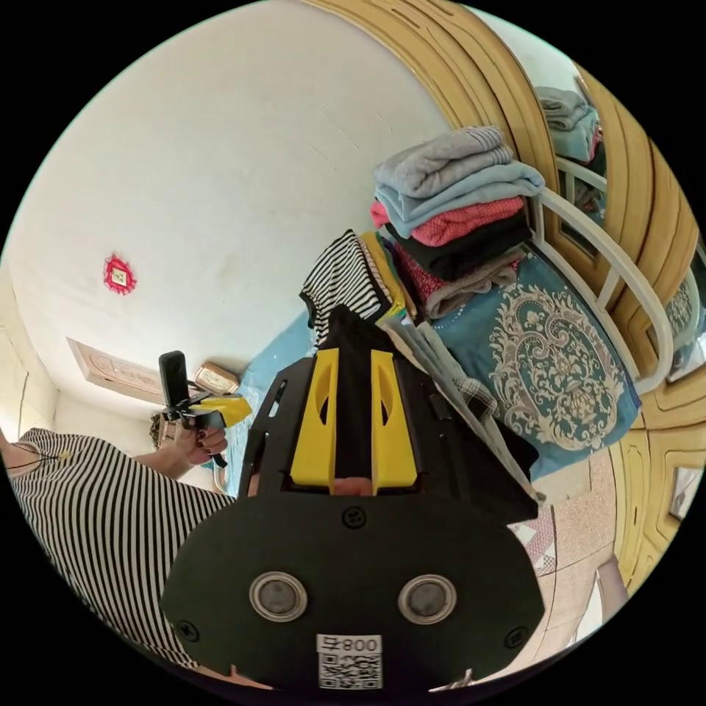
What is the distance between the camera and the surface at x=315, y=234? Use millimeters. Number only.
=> 927
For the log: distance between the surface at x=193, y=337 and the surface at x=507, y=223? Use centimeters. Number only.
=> 197.5
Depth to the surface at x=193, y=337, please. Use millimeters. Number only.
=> 1383
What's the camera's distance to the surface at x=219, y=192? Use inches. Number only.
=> 24.8
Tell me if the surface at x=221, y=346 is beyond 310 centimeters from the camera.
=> No.
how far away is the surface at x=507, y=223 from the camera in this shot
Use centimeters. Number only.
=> 36.1
